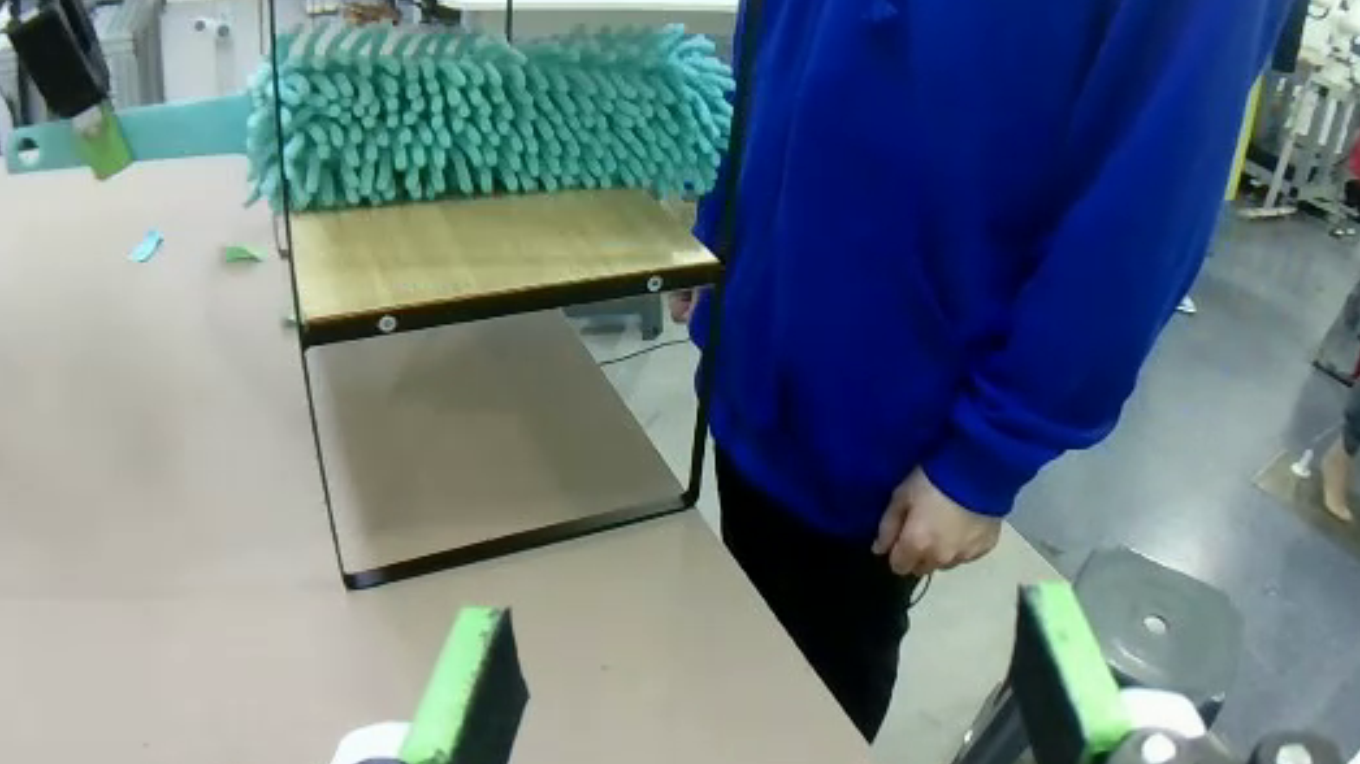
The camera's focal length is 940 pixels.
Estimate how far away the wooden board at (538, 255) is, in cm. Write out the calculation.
True span: about 19.8 cm
Edge pixels: (296, 277), (695, 241)
Span in the image = sqrt((695 - 296)^2 + (277 - 241)^2) = 401 px
Depth = focal length * true span / span in the image = 940 * 19.8 / 401 = 46.4 cm
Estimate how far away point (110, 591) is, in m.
0.42
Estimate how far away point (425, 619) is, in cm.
44.4
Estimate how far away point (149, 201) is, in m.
0.81
